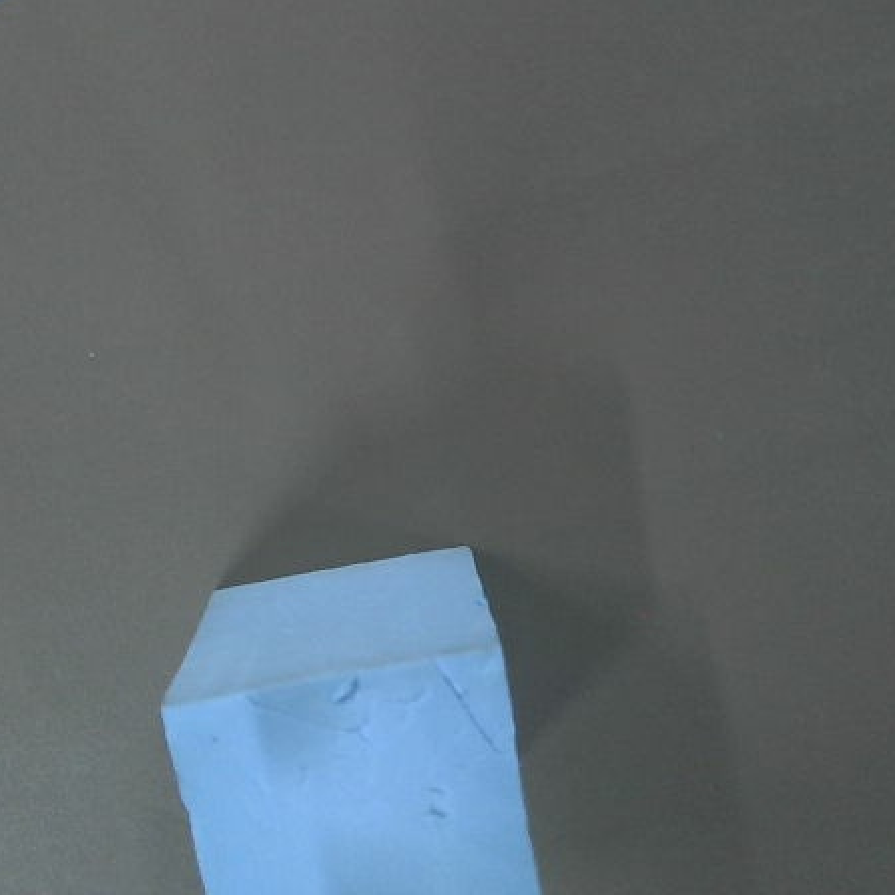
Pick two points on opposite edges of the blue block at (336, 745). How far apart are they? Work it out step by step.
Actual size ≈ 5.9 cm
Opposite edges: (178, 770), (511, 718)
Size in the image = √((511 − 178)² + (770 − 718)²) = 337 px
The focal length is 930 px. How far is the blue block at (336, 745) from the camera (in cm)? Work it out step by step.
Distance = focal length × actual size ÷ size in the image = 930 × 5.9 ÷ 337 = 16.3 cm
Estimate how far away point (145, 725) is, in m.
0.232
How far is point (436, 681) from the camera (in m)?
0.161
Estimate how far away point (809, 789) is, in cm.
23.2
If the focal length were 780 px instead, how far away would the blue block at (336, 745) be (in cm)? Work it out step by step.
Distance = focal length × actual size ÷ size in the image = 780 × 5.9 ÷ 337 = 13.7 cm
